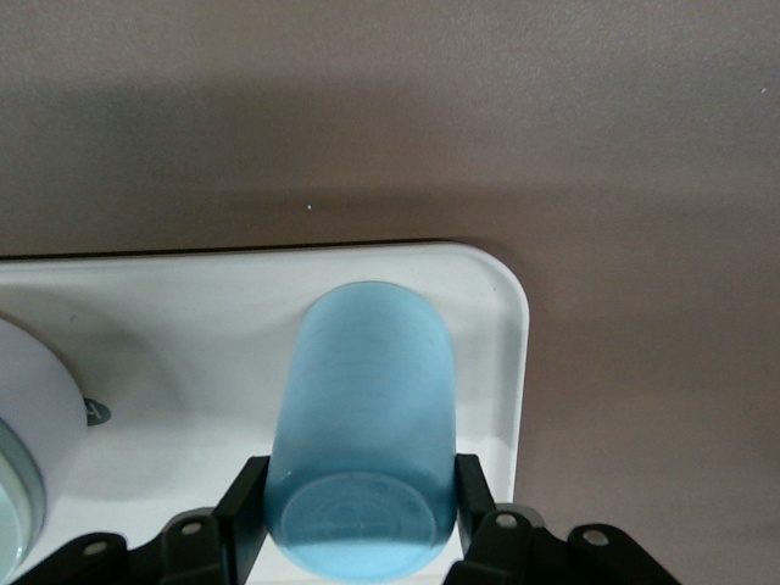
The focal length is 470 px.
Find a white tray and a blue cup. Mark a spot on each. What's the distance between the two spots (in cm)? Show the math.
White tray: at (183, 328), depth ~ 20.0 cm
Blue cup: at (363, 428), depth ~ 13.1 cm
Difference across the image ~ 8.4 cm
Depth difference = 20.0 - 13.1 = 6.9 cm
Total distance = sqrt(difference across the image**2 + depth difference**2) = sqrt(8.4**2 + 6.9**2) = 10.9 cm
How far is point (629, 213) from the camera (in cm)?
18.2
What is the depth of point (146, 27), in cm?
15.4
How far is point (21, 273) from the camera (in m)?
0.189
